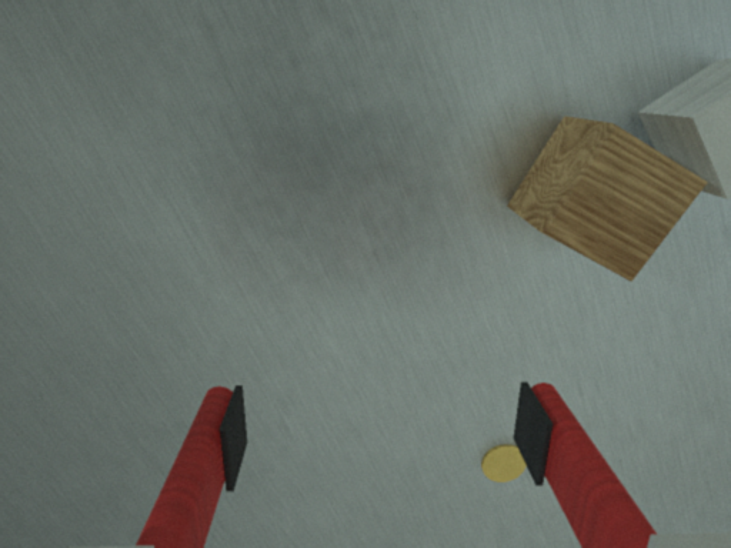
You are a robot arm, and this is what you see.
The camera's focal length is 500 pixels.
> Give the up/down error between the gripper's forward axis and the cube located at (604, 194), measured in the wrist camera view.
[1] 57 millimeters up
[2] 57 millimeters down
[1] 57 millimeters up
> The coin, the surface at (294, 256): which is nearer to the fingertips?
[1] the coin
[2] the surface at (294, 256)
[2] the surface at (294, 256)
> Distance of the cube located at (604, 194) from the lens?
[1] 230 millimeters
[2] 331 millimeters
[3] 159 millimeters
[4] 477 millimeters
[3] 159 millimeters
